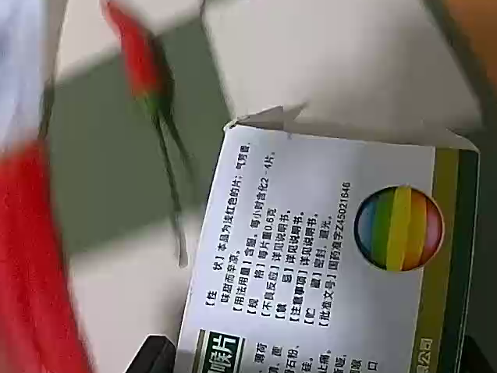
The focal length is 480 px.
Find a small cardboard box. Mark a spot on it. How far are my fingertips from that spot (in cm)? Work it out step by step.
Where the fingertips would meet: at (311, 352), depth ≈ 12.9 cm
Small cardboard box: at (322, 325), depth ≈ 10.4 cm
Forward = object depth − fingertip depth = 10.4 − 12.9 = -2.5 cm
Right of the fingertips ≈ 0.2 cm
Down from the fingertips ≈ -1.3 cm
Total distance = √(forward² + right² + down²) = √((-2.5)² + 0.2² + (-1.3)²) = 2.8 cm
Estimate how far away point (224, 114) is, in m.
0.15
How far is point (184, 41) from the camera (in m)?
0.16
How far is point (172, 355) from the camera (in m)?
0.11
